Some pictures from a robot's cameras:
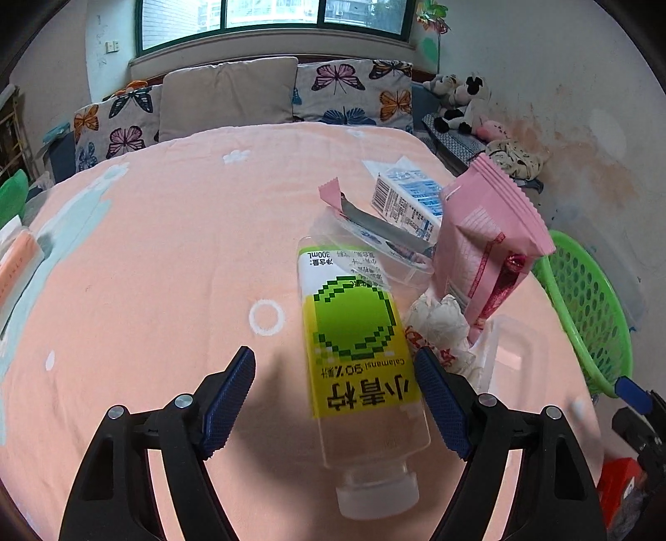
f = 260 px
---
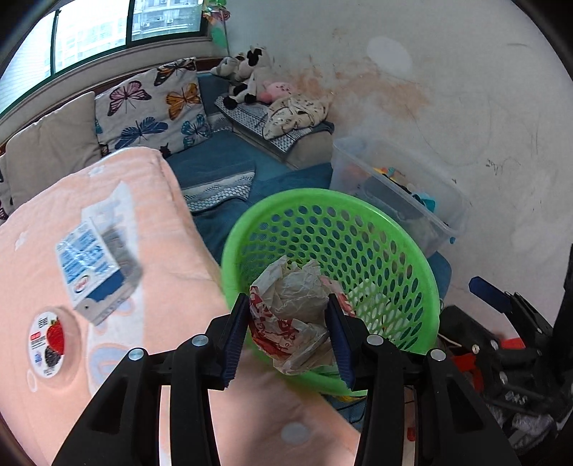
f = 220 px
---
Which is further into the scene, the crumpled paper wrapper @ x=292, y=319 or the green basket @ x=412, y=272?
green basket
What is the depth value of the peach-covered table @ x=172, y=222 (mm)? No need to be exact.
246
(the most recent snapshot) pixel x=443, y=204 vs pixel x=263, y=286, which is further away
pixel x=443, y=204
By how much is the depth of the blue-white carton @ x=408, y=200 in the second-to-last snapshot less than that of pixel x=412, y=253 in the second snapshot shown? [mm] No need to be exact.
73
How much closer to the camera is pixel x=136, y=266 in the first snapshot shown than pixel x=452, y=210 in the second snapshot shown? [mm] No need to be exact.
422
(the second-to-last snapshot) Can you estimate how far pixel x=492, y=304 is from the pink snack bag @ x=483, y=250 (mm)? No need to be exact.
32
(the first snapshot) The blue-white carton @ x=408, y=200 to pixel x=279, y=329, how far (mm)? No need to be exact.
151
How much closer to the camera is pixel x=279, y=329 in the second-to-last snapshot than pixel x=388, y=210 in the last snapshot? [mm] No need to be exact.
377
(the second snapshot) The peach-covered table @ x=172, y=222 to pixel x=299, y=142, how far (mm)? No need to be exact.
696
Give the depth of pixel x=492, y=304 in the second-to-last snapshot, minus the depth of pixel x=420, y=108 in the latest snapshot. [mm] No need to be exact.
-439
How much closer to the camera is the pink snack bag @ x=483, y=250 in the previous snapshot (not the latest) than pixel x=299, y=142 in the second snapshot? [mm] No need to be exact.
699
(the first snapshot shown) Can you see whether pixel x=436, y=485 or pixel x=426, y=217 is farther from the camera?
pixel x=426, y=217
